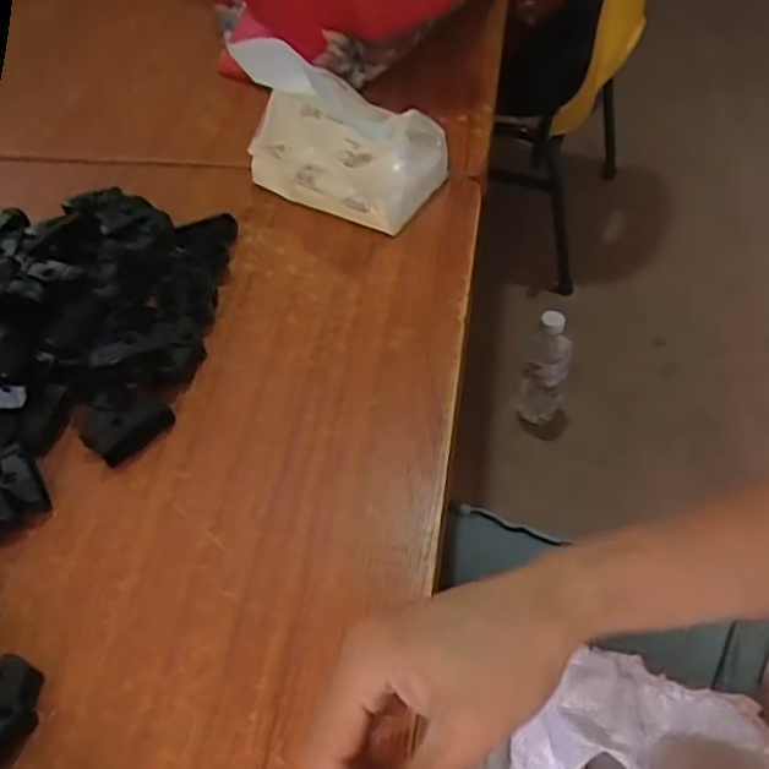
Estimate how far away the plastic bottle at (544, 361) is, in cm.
106.0
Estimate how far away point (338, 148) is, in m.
0.475
